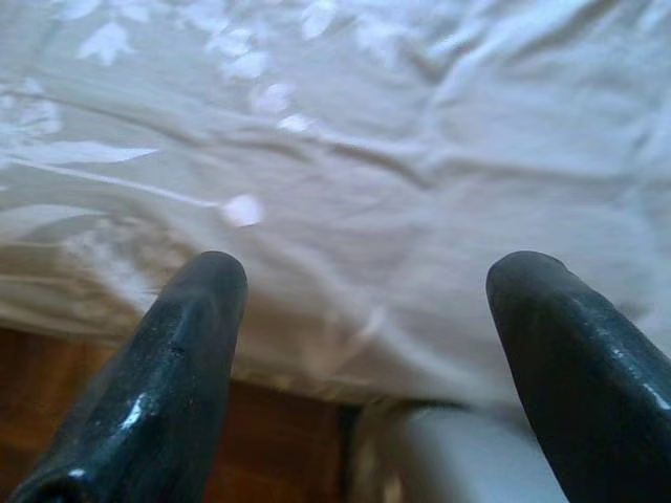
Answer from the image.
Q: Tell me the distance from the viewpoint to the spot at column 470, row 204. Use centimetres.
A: ~26.0 cm
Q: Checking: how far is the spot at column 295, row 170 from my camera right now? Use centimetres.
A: ~25.7 cm
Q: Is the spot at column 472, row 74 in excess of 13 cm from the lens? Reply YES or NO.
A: YES
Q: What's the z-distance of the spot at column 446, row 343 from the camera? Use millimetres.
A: ~249 mm
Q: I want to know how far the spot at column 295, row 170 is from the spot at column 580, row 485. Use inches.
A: ~8.6 in
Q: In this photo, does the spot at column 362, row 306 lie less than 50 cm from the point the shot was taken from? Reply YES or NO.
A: YES
